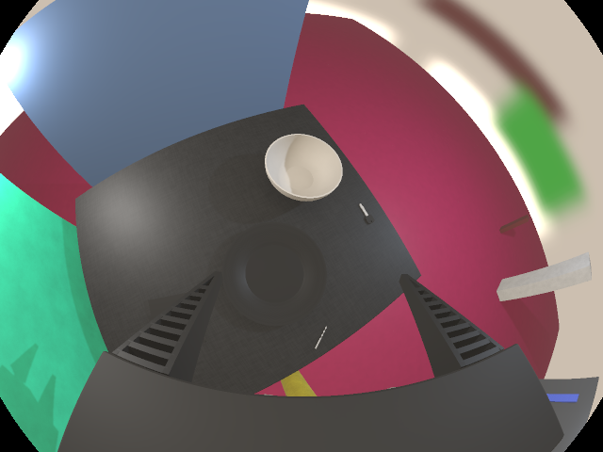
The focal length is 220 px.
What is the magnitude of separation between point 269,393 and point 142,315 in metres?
1.036

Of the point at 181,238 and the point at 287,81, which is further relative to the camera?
the point at 287,81

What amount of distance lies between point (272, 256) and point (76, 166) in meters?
0.636

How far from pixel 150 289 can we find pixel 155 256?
0.066m

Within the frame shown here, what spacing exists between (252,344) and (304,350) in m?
0.099

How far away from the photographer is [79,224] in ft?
1.058

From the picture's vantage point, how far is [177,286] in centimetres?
34.8

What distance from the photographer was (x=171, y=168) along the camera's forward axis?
0.423 metres

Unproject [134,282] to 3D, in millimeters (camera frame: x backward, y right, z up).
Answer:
(-326, -330, -113)

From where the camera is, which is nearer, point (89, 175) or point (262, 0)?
point (262, 0)

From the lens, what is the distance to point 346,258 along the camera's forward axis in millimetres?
438

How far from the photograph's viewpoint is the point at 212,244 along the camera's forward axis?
0.390 m

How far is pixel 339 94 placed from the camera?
195.9cm

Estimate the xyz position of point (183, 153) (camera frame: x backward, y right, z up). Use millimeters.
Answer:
(-442, -282, 174)

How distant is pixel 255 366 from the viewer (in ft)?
1.080

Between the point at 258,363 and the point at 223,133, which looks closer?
the point at 258,363

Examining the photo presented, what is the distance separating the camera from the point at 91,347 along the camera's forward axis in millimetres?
283

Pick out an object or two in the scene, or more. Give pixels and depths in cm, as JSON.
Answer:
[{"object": "bowl", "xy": [302, 167], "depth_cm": 48.8}, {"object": "key", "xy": [368, 217], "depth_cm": 48.1}]
